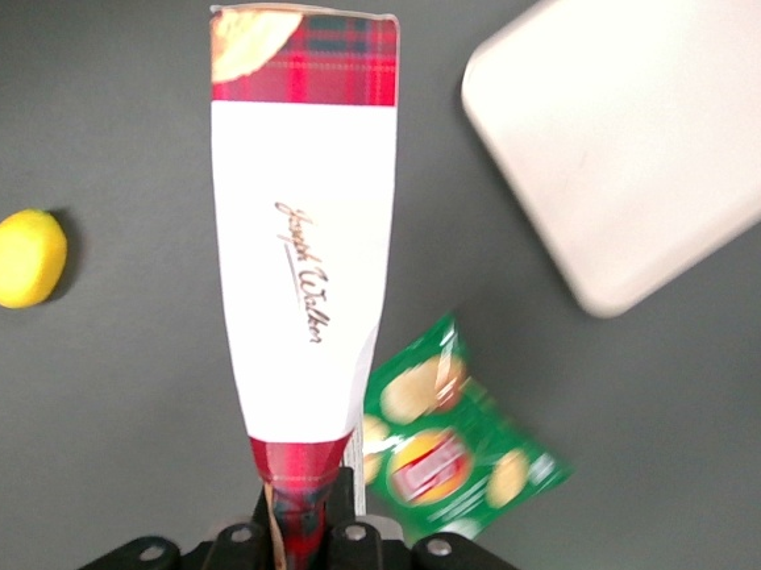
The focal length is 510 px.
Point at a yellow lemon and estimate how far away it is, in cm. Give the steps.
Position in the image: (20, 258)
Edges: (22, 211), (22, 308)
Size in pixels = 308 − 211 = 97 px
Real size ≈ 7.8 cm
Distance = focal length × real size / size in pixels = 510 × 7.8 / 97 = 41.0 cm
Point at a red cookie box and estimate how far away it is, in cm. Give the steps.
Position in the image: (302, 263)
Edges: (225, 317), (379, 317)
Size in pixels = 379 − 225 = 154 px
Real size ≈ 3.4 cm
Distance = focal length × real size / size in pixels = 510 × 3.4 / 154 = 11.3 cm
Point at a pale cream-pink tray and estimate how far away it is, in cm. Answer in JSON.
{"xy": [629, 144], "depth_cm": 43.5}
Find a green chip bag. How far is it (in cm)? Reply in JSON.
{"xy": [450, 446], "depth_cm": 44.2}
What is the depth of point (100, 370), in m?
0.454
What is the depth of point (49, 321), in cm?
44.2
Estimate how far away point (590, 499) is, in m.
0.503
